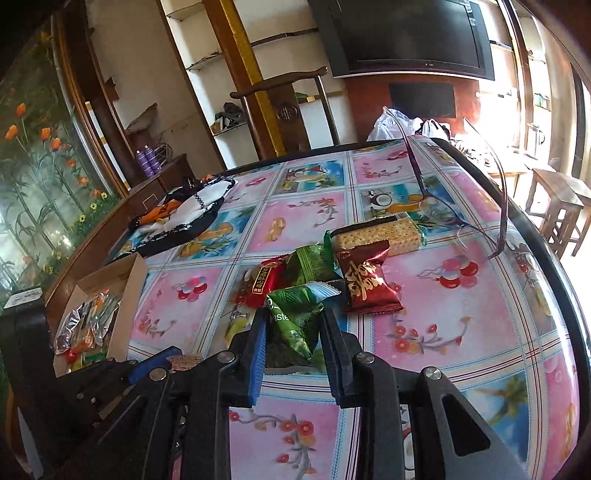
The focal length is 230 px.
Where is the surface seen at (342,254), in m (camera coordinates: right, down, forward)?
(0.045, -0.001, 0.198)

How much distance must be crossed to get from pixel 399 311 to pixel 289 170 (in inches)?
15.10

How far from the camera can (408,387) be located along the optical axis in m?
0.062

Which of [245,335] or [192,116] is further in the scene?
[192,116]

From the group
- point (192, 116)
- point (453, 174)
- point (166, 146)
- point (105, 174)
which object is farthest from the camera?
point (166, 146)

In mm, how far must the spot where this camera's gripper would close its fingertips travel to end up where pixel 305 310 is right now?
19

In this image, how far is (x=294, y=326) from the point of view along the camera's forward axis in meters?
0.105

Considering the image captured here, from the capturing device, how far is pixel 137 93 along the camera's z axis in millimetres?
1140

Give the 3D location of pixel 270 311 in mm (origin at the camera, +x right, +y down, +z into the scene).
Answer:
(-10, 28, 111)

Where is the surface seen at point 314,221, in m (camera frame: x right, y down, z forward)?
(0.031, -0.045, 0.302)

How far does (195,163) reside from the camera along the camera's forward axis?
5.198 ft

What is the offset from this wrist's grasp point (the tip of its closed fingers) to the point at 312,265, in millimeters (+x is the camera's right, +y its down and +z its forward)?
(18, -27, 78)

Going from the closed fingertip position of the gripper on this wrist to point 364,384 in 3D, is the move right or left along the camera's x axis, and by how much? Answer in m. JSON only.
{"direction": "right", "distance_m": 0.024}

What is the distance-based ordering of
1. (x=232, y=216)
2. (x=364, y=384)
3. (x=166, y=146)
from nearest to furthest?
(x=364, y=384)
(x=232, y=216)
(x=166, y=146)

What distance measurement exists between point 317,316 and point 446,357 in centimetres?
11.6

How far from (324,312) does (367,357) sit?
3.8 cm

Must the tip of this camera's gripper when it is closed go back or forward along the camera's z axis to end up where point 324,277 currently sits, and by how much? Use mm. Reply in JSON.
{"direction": "forward", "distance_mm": 76}

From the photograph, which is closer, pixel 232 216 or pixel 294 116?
pixel 232 216

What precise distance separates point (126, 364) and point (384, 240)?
25.3 centimetres

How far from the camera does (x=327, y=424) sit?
12.6cm

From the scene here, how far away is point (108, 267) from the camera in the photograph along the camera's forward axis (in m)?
0.316

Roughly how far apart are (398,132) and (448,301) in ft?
4.096

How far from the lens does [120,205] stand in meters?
1.087

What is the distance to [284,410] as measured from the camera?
5.58 inches

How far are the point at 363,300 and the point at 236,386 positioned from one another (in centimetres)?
13.5

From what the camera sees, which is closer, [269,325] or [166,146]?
[269,325]

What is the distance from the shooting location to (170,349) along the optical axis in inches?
6.73
